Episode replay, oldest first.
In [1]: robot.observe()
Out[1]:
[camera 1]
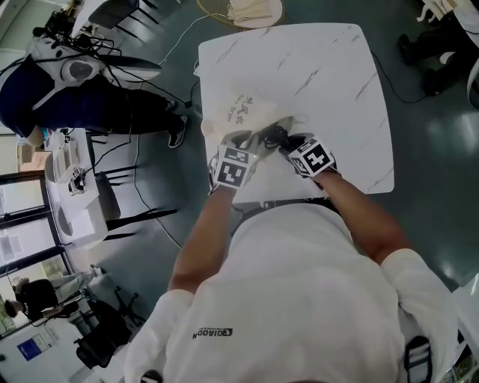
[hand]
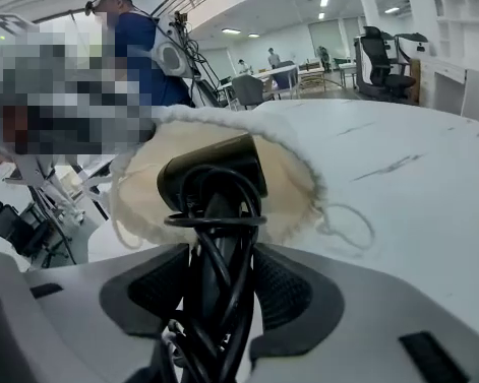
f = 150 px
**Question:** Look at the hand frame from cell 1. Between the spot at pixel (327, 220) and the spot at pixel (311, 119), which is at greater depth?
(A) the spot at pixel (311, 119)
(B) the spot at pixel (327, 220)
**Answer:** (A)

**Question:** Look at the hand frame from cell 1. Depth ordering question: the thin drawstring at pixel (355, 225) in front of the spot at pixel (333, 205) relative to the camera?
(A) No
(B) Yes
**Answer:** (B)

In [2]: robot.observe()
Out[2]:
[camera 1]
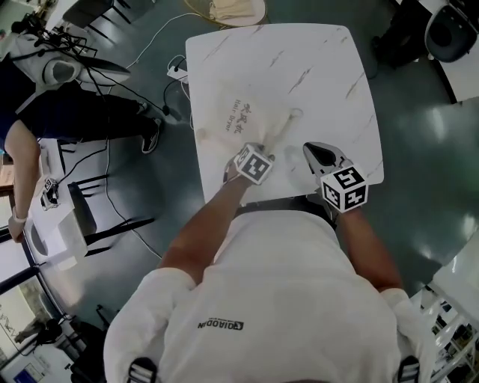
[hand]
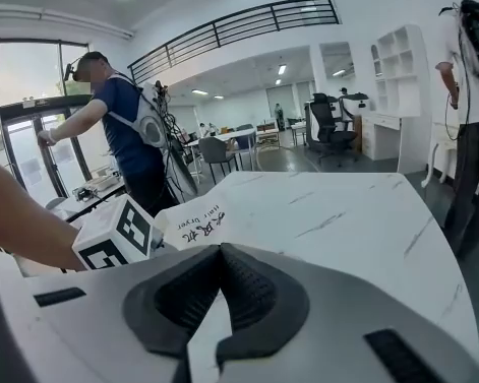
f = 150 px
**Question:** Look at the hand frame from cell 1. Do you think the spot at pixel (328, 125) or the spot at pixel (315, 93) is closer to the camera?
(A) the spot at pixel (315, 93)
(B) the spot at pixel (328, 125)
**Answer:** (B)

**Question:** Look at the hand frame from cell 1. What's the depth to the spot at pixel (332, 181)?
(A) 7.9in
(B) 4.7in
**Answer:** (A)

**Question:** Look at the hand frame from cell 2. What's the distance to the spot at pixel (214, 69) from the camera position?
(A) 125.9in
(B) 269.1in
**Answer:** (A)

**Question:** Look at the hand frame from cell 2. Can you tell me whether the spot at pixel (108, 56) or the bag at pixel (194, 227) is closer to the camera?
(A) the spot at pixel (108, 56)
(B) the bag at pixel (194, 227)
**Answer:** (B)

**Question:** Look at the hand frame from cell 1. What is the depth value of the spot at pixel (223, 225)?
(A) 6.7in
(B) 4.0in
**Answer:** (B)

